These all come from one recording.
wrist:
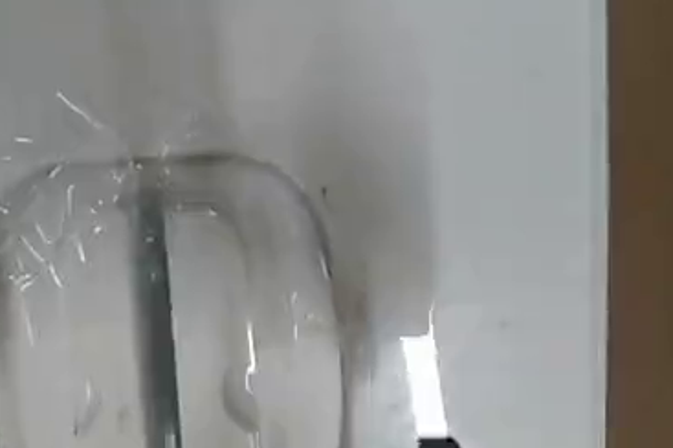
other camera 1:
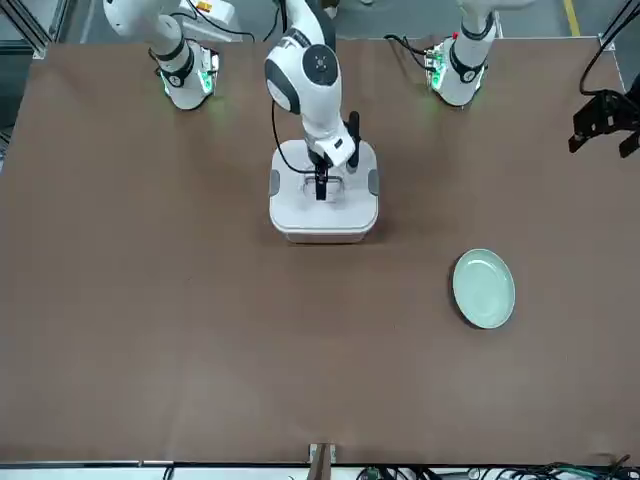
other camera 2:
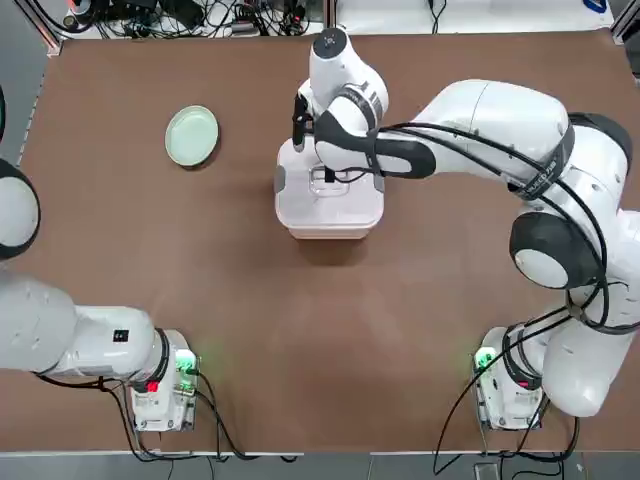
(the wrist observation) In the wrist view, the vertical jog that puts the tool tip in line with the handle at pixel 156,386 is 0.4 cm up.
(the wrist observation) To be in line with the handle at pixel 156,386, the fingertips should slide 1.6 cm to the left.
